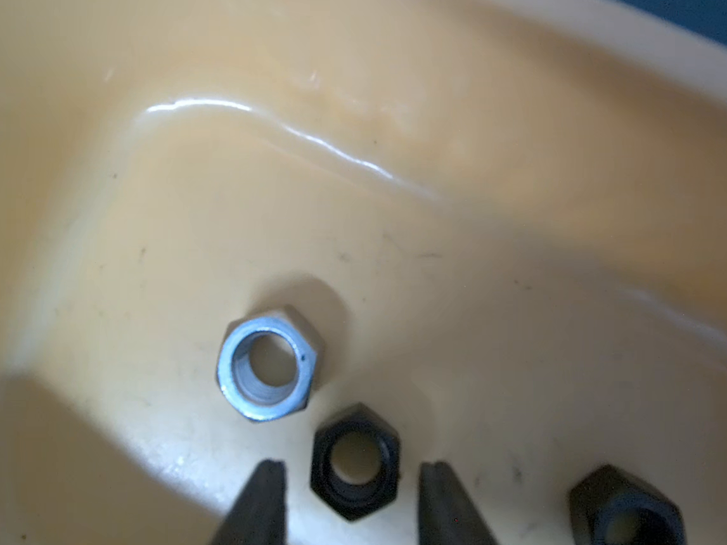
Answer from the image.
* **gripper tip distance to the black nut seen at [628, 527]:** 70 millimeters
